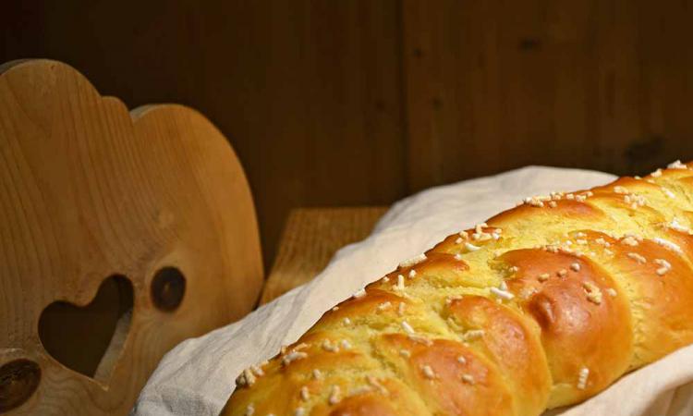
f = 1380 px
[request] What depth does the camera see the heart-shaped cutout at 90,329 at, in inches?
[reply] roughly 36.7 in
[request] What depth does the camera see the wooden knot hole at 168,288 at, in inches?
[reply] roughly 26.4 in
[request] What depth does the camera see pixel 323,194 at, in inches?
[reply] roughly 37.6 in
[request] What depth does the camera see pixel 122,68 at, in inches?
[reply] roughly 36.3 in
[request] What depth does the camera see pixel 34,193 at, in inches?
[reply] roughly 23.4 in
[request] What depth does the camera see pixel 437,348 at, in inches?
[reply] roughly 21.3 in
